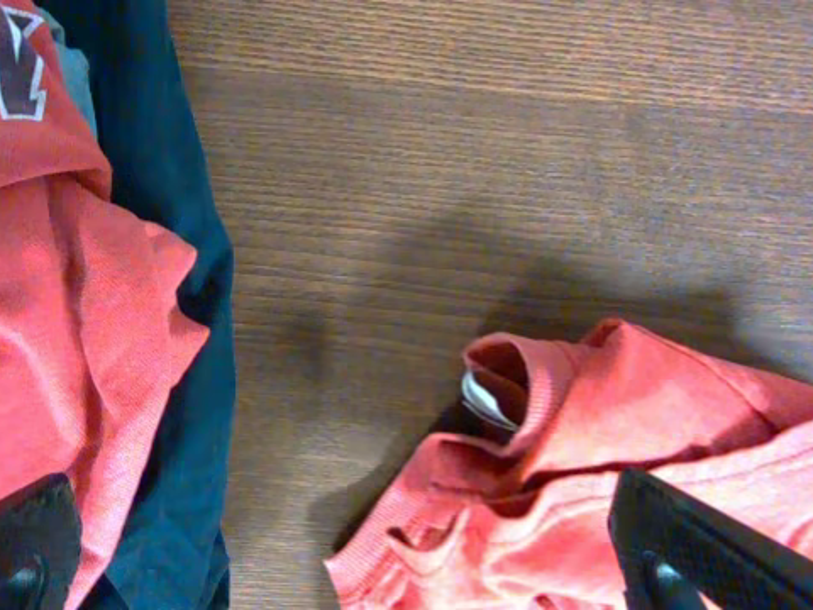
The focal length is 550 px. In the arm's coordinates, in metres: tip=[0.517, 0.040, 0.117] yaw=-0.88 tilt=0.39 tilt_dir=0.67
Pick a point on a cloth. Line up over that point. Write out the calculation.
Cloth: at (691, 434)
Where the gripper would land: (344, 369)
Gap right in the picture ≈ 0.119 m
Gap up in the picture ≈ -0.015 m
Picture right, in the arm's axes = (cos(yaw), sin(yaw)) = (cos(-0.88), sin(-0.88)) = (0.637, -0.771)
Picture up, in the arm's axes = (-sin(yaw), cos(yaw)) = (0.771, 0.637)
Move = gap right × picture right + gap up × picture up = 0.119 × (0.637, -0.771) + (-0.015) × (0.771, 0.637) = (0.064, -0.101) m
Goal = tip + move = (0.517, 0.040) + (0.064, -0.101) = (0.581, -0.061) m
Length of the move = √(0.064² + (-0.101)²) = 0.120 m
Lined up already (within 0.02 m)? 0.120 ≥ 0.02, so no
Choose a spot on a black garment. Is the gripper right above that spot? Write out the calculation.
Black garment: at (168, 566)
Where the gripper would land: (344, 369)
Gap right in the picture ≈ -0.050 m
Gap up in the picture ≈ -0.047 m
Picture right, in the arm's axes = (cos(yaw), sin(yaw)) = (cos(-0.88), sin(-0.88)) = (0.637, -0.771)
Picture up, in the arm's axes = (-sin(yaw), cos(yaw)) = (0.771, 0.637)
Move = gap right × picture right + gap up × picture up = -0.050 × (0.637, -0.771) + (-0.047) × (0.771, 0.637) = (-0.068, 0.009) m
Goal = tip + move = (0.517, 0.040) + (-0.068, 0.009) = (0.449, 0.049) m
Length of the move = √((-0.068)² + 0.009²) = 0.069 m
Lined up (within 0.02 m)? 0.069 ≥ 0.02, so no
